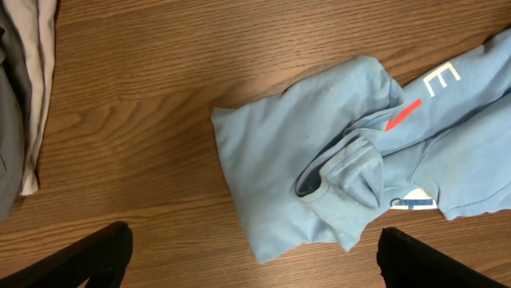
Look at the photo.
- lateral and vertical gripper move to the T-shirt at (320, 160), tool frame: right by 6.9cm / down by 6.6cm
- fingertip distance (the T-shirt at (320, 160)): 19.8cm
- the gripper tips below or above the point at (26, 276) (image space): above
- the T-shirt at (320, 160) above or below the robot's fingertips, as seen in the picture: above
